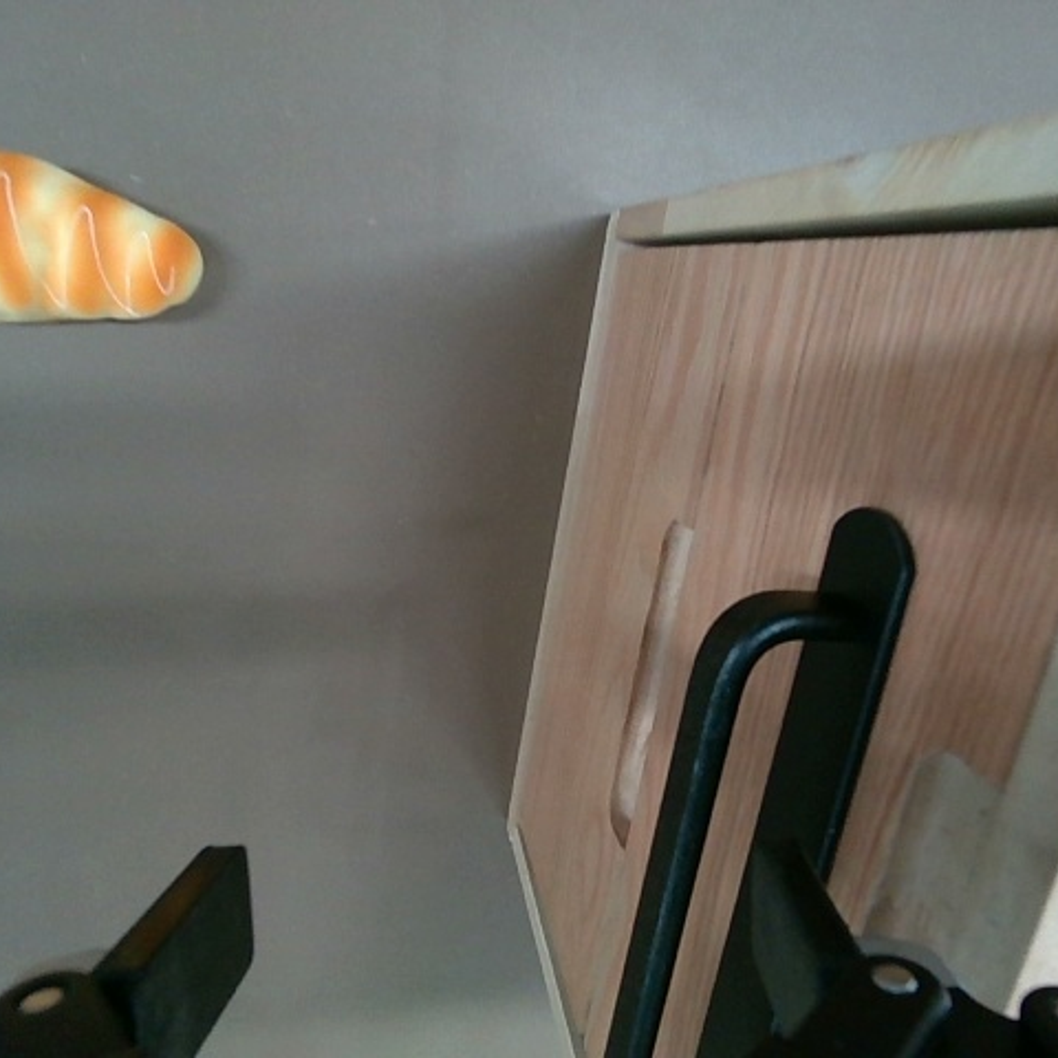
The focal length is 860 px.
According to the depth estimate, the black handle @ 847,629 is 0.180 metres from the camera.
